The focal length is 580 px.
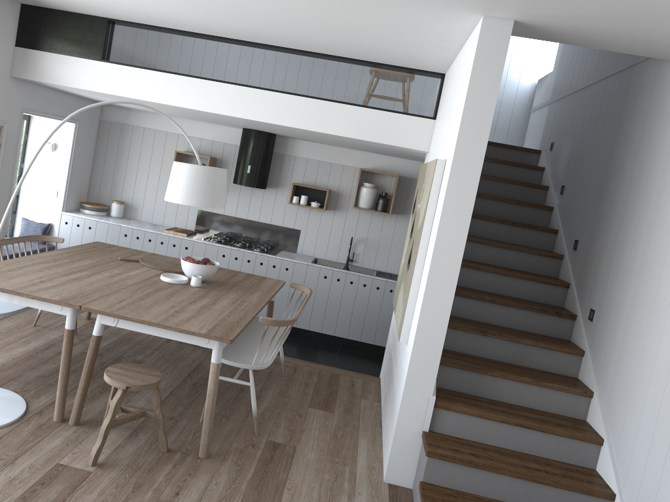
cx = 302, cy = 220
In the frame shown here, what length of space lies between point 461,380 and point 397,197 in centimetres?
357

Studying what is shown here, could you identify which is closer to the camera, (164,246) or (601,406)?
(601,406)

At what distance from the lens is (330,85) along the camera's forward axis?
5.27 meters

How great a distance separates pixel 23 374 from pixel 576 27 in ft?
13.8

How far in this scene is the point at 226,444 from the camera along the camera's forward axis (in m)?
3.64

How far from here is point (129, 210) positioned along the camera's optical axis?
24.6ft

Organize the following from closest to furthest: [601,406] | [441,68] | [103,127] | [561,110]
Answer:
[601,406] → [441,68] → [561,110] → [103,127]

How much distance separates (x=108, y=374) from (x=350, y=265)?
13.9ft

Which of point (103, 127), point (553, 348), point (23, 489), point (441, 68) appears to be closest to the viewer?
point (23, 489)

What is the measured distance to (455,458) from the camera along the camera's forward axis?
127 inches

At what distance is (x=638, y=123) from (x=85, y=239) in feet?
19.2

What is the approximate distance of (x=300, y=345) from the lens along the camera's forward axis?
255 inches

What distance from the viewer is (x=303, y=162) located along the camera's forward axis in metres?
7.18

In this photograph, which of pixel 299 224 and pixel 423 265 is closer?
pixel 423 265

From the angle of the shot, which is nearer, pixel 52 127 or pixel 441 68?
pixel 441 68

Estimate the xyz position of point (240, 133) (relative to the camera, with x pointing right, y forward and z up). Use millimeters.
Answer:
(-772, 7262, 1086)

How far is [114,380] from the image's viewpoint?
3.20 metres

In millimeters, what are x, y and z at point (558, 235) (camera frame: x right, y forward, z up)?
(2177, 4900, -132)

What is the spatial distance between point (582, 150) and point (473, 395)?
2339 mm

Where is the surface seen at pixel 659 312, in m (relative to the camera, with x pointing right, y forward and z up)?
(1.92, 3.10, -0.50)

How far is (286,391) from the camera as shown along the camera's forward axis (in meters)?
4.70

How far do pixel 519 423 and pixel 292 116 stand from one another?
314 centimetres

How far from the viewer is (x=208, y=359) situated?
5.08 m
